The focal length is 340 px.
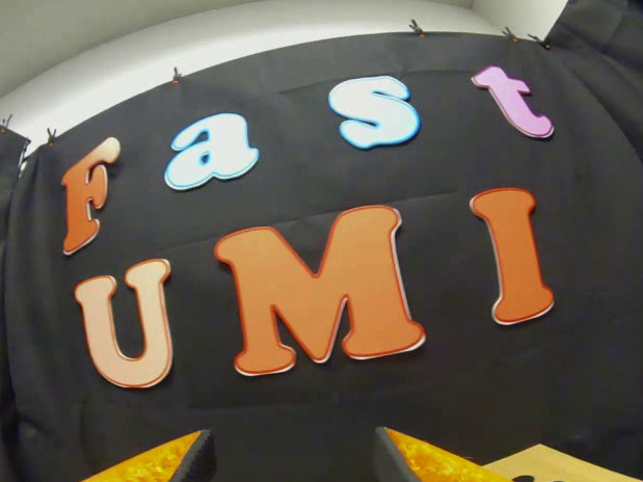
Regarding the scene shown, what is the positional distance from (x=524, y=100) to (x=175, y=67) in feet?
3.63

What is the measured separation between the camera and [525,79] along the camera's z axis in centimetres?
78.3

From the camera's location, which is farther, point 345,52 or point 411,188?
point 345,52

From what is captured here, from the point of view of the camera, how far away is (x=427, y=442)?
1.806 feet

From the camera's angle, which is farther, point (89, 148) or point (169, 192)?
point (89, 148)

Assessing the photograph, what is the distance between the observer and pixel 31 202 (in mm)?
841

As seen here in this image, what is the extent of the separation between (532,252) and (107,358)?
103.8 centimetres

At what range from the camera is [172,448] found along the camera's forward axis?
106mm

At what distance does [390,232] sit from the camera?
66.9 centimetres

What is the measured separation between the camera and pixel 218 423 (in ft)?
1.88

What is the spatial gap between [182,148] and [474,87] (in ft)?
2.72

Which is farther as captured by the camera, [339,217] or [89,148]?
[89,148]

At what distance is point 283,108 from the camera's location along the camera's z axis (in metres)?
0.80

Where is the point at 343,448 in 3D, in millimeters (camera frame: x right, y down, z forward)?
(55, 472, 552)

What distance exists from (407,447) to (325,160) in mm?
694

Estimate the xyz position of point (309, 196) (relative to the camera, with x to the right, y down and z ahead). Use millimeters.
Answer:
(-26, -109, 713)

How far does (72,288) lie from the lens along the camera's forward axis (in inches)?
28.73

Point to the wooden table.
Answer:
(567, 476)
